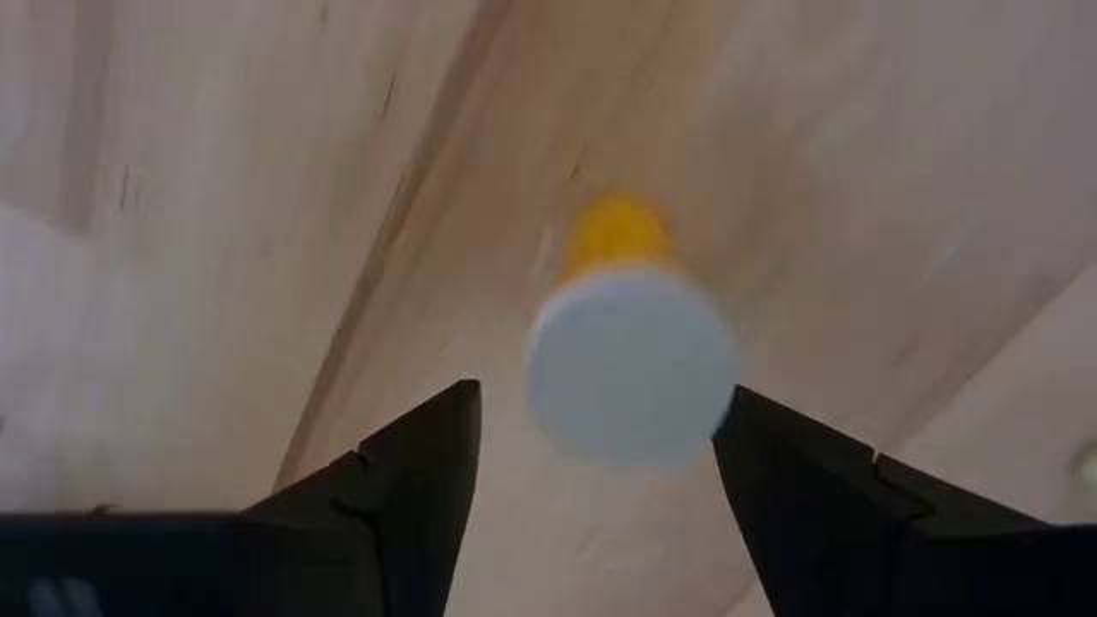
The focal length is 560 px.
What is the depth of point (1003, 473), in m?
0.15
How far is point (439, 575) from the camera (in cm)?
8.1
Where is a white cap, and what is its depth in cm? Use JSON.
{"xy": [629, 360], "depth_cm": 7.8}
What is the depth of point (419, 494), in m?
0.07
